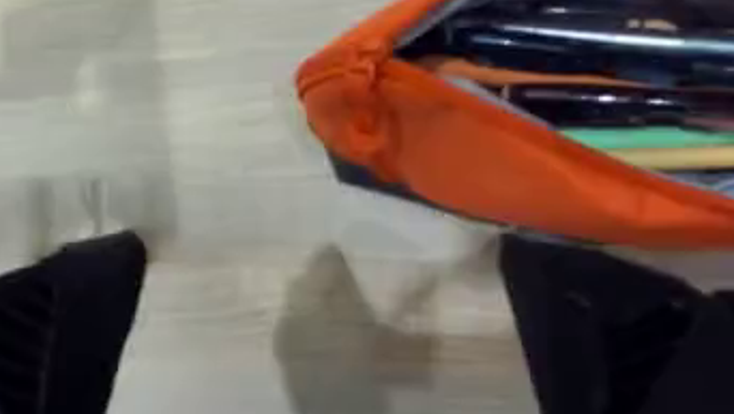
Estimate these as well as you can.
Camera-wise, the point at (518, 183) or the point at (162, 11), which is closer? Use a full sentence.
Answer:
Between the point at (162, 11) and the point at (518, 183), the nearer to the camera turns out to be the point at (518, 183).
Camera-wise, the point at (327, 93) or the point at (230, 211), which is closer? Use a full sentence.
Answer:
Between the point at (230, 211) and the point at (327, 93), the nearer to the camera turns out to be the point at (327, 93).
Camera-wise, the point at (295, 391) or the point at (578, 191), which is closer? Use a full sentence.
Answer:
Between the point at (578, 191) and the point at (295, 391), the nearer to the camera turns out to be the point at (578, 191).
Along the viewing direction, how far away is the point at (670, 267)? Round it. Use a full sentence.
Answer:
The camera sees the point at (670, 267) at a depth of 14 inches.
In three-dimensional space, how far apart are the point at (670, 267) and the point at (327, 93)? Round it. Use a full sentence.
Answer:
The Euclidean distance from the point at (670, 267) to the point at (327, 93) measures 7 inches.
